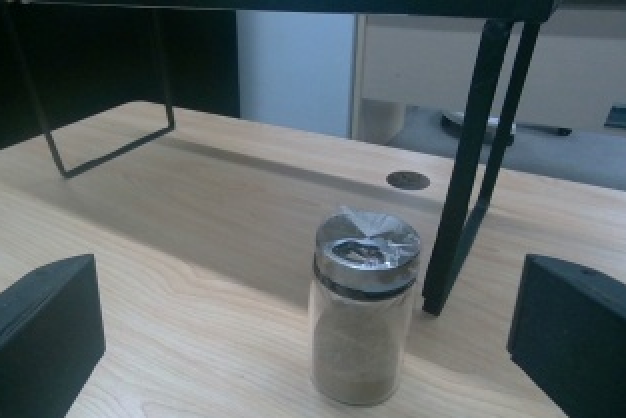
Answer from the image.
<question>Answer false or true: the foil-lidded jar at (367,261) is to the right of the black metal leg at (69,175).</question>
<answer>true</answer>
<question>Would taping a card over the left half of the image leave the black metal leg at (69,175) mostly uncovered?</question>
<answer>no</answer>
